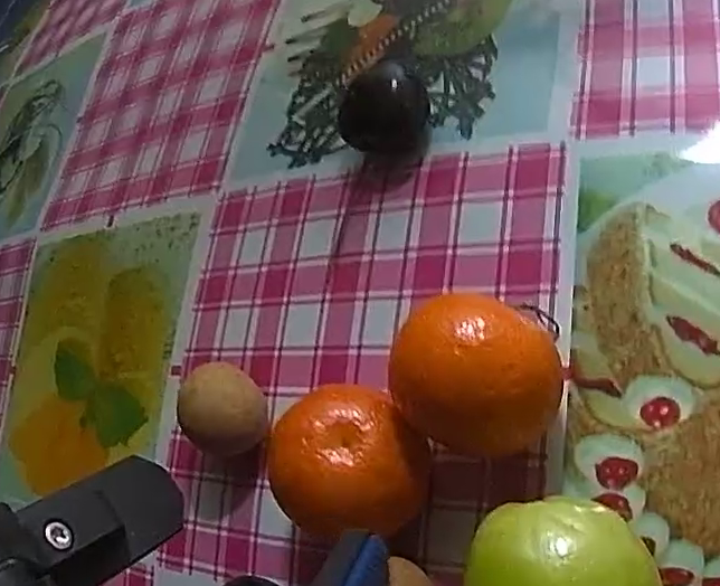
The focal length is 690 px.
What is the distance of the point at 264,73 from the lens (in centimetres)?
24.4

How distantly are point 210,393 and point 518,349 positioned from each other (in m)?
0.086

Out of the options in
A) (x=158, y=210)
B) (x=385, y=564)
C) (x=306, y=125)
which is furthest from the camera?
(x=158, y=210)

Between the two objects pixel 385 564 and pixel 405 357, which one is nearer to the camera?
pixel 385 564

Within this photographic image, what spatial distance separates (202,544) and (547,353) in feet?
0.387

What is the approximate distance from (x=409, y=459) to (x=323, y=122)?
0.393ft

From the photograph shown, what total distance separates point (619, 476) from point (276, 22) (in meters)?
0.208

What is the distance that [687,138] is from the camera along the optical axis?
151 millimetres

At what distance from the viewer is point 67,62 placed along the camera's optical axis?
0.349 m

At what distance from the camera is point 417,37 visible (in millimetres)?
211

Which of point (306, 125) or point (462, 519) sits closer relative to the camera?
point (462, 519)

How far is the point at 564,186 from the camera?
164mm

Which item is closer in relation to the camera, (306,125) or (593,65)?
(593,65)

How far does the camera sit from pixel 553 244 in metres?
0.160

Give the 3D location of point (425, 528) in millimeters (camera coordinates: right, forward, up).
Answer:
(14, 153, -54)

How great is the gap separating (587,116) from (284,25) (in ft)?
0.441

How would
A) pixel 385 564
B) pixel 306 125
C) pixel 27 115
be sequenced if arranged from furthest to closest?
1. pixel 27 115
2. pixel 306 125
3. pixel 385 564

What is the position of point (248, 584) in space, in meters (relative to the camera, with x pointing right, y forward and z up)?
(-0.030, 0.154, -0.068)

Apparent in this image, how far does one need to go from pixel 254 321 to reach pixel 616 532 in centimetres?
12.7

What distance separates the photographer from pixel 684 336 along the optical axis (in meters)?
0.136

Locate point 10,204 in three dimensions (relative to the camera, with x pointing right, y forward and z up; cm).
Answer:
(-18.9, 32.9, 4.9)

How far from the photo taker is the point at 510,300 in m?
0.162

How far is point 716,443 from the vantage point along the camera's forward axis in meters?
0.125
